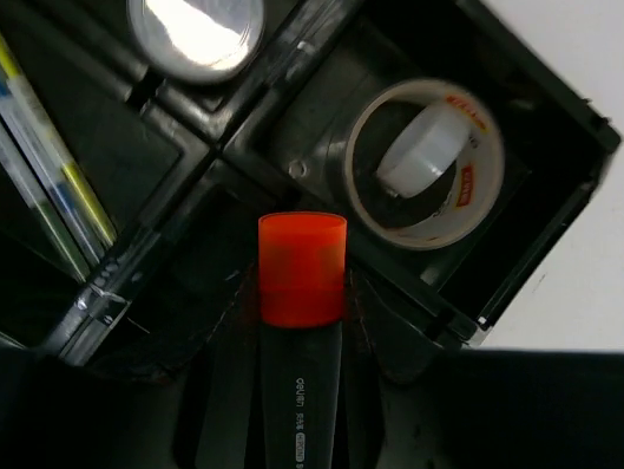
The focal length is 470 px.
**Question:** Camera distance of the spot at (277, 131)?
(A) 10.3 inches
(B) 15.7 inches
**Answer:** (A) 10.3 inches

**Question:** How far does the spot at (372, 142) lie from the point of view of this shot?
(A) 10.7 inches
(B) 7.4 inches
**Answer:** (A) 10.7 inches

**Question:** What's the range from the camera to the spot at (328, 358)?
(A) 23.5 inches
(B) 11.4 inches
(C) 5.6 inches
**Answer:** (C) 5.6 inches

**Question:** distance camera the spot at (276, 371)
(A) 8.8 inches
(B) 5.5 inches
(C) 3.5 inches
**Answer:** (B) 5.5 inches

**Question:** Tell me how far into the scene the spot at (98, 330) sits, measured from the camera.
(A) 14.7 inches
(B) 7.4 inches
**Answer:** (B) 7.4 inches

